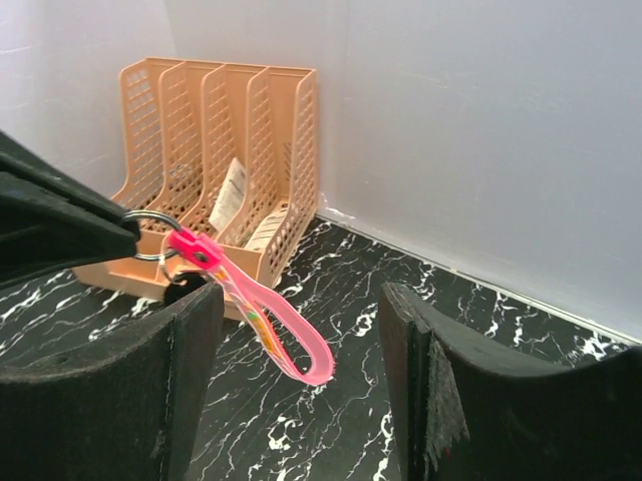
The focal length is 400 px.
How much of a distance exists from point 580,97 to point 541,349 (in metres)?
0.328

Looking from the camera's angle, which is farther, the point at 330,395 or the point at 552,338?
the point at 552,338

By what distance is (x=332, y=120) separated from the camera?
692 mm

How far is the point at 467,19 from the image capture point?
19.44 inches

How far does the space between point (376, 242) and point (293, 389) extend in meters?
0.323

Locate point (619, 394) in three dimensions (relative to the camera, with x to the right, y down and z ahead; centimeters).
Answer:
(3.0, 1.5, 3.9)

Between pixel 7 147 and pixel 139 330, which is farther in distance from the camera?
pixel 7 147

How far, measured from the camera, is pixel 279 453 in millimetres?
441

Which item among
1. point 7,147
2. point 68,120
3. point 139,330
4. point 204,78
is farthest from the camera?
point 68,120

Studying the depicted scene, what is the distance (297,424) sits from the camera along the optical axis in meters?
0.467

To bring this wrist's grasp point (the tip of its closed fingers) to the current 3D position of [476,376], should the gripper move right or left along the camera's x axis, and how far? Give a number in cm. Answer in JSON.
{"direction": "right", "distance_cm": 3.3}

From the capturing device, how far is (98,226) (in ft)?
0.504

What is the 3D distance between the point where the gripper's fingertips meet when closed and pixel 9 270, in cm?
11.4

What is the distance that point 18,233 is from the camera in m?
0.141

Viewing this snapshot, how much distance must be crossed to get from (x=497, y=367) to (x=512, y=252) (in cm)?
61.1

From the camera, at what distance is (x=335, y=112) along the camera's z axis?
681 millimetres

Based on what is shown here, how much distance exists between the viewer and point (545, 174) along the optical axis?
53.0 cm

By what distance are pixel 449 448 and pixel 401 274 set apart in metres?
0.595

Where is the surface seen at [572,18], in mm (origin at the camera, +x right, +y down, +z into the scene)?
(277, -250, 432)

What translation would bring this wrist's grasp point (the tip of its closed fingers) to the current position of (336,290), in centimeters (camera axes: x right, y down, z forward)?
(3.2, 5.7, 48.5)

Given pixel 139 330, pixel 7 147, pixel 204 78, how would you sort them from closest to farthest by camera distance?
1. pixel 139 330
2. pixel 7 147
3. pixel 204 78

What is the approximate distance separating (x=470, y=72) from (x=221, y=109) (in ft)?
1.360

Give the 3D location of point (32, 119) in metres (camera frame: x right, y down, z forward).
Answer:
(-0.485, -0.209, 0.654)

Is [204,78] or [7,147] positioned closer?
[7,147]

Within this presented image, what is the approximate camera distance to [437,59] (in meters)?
0.540

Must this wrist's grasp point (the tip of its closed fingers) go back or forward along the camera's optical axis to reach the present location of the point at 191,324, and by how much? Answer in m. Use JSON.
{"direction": "back", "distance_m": 0.041}

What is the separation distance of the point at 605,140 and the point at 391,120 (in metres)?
0.288
